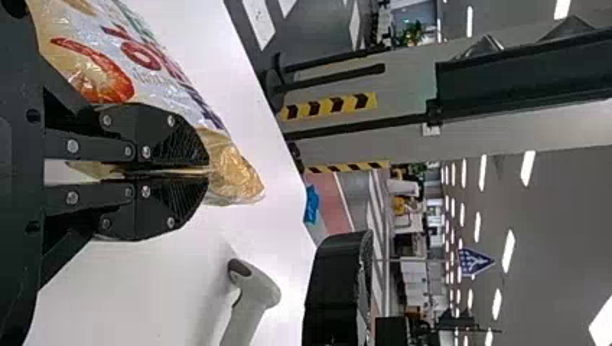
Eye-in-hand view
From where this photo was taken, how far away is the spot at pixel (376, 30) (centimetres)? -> 806.6
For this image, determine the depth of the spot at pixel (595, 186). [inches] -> 122.2
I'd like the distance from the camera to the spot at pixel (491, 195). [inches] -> 267.4
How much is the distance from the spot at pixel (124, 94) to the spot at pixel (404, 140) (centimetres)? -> 242.2
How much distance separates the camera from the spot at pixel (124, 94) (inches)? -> 8.7
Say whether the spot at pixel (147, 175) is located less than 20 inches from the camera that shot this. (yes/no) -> Yes.
